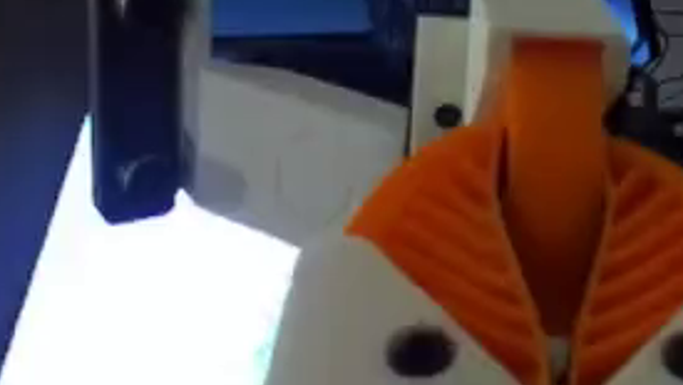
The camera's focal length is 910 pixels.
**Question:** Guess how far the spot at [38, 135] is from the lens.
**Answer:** ~331.6 centimeters

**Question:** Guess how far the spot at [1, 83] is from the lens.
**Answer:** ~350.0 centimeters

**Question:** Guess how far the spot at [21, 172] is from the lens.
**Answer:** ~322.1 centimeters

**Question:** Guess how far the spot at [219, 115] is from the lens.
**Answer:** ~34.9 centimeters

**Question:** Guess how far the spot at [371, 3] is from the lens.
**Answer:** ~234.8 centimeters

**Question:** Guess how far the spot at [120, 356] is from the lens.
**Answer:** ~268.8 centimeters

